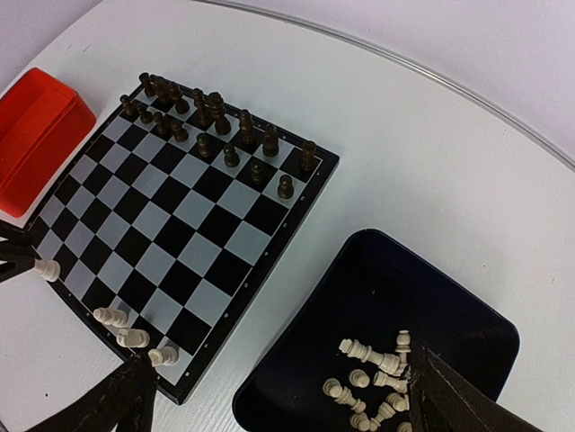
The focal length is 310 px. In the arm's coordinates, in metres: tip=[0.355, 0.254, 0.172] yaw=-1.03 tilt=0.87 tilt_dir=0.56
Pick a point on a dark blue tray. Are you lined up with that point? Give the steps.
Dark blue tray: pixel (378, 290)
Going straight down, the gripper lands at: (284, 354)
Offset right in the image ≈ 0.089 m
Offset up in the image ≈ 0.054 m
Image right, in the arm's axes = (cos(yaw), sin(yaw)) = (cos(-1.03), sin(-1.03)) = (0.515, -0.857)
Image up, in the arm's axes = (-sin(yaw), cos(yaw)) = (0.857, 0.515)
Move = offset right × image right + offset up × image up = 0.089 × (0.515, -0.857) + 0.054 × (0.857, 0.515) = (0.092, -0.048) m
Target = tip + move = (0.355, 0.254) + (0.092, -0.048) = (0.447, 0.206) m
Distance to move = √(0.092² + (-0.048)²) = 0.104 m
Lined up (within 0.02 m)? 0.104 ≥ 0.02, so no
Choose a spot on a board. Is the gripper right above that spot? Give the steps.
Board: pixel (163, 234)
Going straight down, the gripper lands at: (284, 354)
Offset right in the image ≈ -0.114 m
Offset up in the image ≈ 0.108 m
Image right, in the arm's axes = (cos(yaw), sin(yaw)) = (cos(-1.03), sin(-1.03)) = (0.515, -0.857)
Image up, in the arm's axes = (-sin(yaw), cos(yaw)) = (0.857, 0.515)
Move = offset right × image right + offset up × image up = -0.114 × (0.515, -0.857) + 0.108 × (0.857, 0.515) = (0.034, 0.153) m
Target = tip + move = (0.355, 0.254) + (0.034, 0.153) = (0.389, 0.407) m
Distance to move = √(0.034² + 0.153²) = 0.157 m
Lined up (within 0.02 m)? 0.157 ≥ 0.02, so no
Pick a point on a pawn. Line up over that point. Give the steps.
Pawn: pixel (230, 155)
Going straight down, the gripper lands at: (284, 354)
Offset right in the image ≈ -0.048 m
Offset up in the image ≈ 0.180 m
Image right, in the arm's axes = (cos(yaw), sin(yaw)) = (cos(-1.03), sin(-1.03)) = (0.515, -0.857)
Image up, in the arm's axes = (-sin(yaw), cos(yaw)) = (0.857, 0.515)
Move = offset right × image right + offset up × image up = -0.048 × (0.515, -0.857) + 0.180 × (0.857, 0.515) = (0.130, 0.134) m
Target = tip + move = (0.355, 0.254) + (0.130, 0.134) = (0.485, 0.388) m
Distance to move = √(0.130² + 0.134²) = 0.187 m
Lined up to begin with (within 0.02 m)? 0.187 ≥ 0.02, so no
